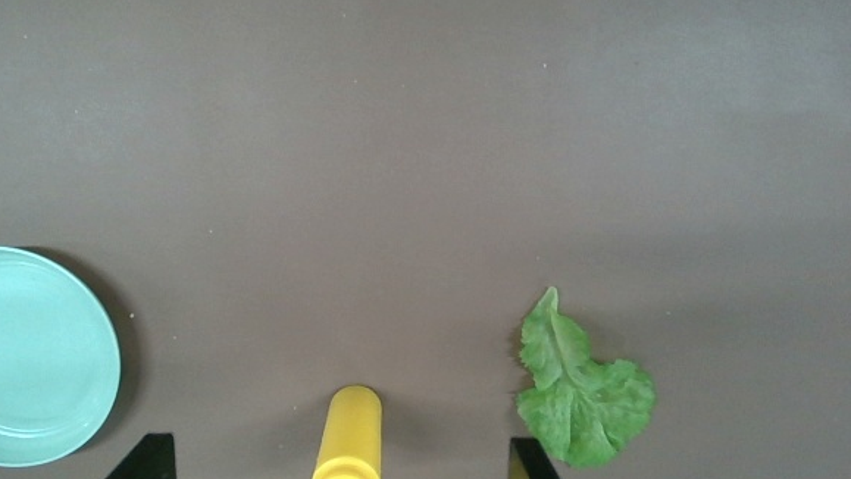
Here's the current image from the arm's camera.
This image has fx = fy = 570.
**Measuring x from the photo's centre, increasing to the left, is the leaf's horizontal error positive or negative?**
negative

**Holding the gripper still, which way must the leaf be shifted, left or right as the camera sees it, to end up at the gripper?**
left

